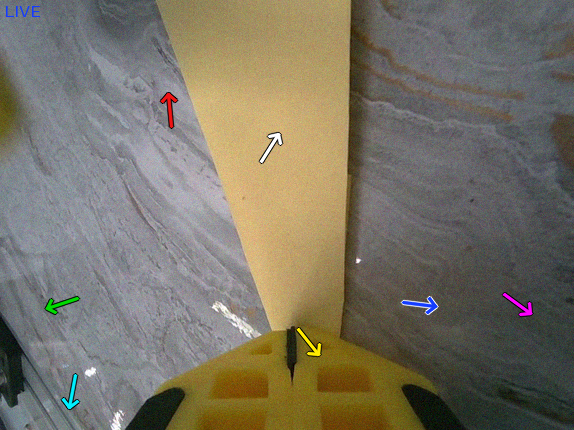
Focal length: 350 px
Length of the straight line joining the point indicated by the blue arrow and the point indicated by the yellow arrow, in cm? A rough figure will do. 3 cm
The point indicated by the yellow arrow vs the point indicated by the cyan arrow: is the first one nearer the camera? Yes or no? yes
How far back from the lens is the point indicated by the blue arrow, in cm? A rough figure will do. 7 cm
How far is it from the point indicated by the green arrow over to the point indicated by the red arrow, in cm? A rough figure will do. 19 cm
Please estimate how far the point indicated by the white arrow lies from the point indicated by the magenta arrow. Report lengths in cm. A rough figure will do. 6 cm
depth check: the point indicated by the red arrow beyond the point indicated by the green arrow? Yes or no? no
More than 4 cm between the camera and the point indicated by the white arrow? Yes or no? yes
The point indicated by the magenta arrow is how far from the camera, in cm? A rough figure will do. 6 cm
